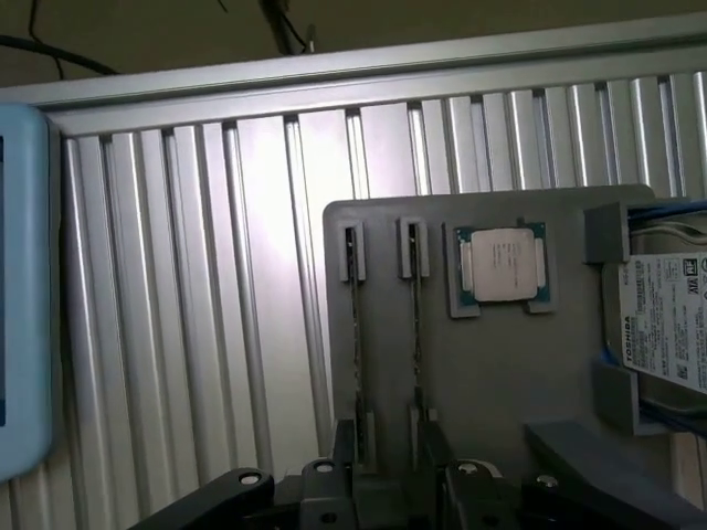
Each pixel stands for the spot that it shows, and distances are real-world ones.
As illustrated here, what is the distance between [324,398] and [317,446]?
1.24 inches

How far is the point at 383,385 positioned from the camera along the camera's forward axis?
10.50 inches

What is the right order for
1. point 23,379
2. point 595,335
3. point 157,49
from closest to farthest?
point 23,379
point 595,335
point 157,49

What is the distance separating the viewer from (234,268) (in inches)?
10.93

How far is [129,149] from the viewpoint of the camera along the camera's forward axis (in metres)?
0.278

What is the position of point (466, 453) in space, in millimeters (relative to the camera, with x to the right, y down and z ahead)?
(70, 113, 267)

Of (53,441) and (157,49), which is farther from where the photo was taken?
(157,49)

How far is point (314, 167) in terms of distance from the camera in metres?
0.278

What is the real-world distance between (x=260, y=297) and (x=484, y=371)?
14.8 cm

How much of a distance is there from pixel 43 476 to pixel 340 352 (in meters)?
0.208

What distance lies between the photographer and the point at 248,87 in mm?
282

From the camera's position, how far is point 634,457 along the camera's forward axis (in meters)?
0.268

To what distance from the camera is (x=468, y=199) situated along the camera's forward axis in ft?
0.884

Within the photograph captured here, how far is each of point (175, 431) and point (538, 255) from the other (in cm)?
25.0

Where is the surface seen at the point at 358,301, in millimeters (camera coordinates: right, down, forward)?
(4, 20, 268)

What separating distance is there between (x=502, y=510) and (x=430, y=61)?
0.265 m

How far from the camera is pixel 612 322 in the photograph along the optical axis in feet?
0.824

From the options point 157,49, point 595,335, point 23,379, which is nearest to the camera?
point 23,379

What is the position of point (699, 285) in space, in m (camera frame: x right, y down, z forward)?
(0.151, 0.007, 0.187)

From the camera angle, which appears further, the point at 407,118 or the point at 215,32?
the point at 215,32

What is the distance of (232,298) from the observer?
0.277 meters

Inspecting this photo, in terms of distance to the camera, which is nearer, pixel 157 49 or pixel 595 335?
pixel 595 335

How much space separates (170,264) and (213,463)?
0.130m
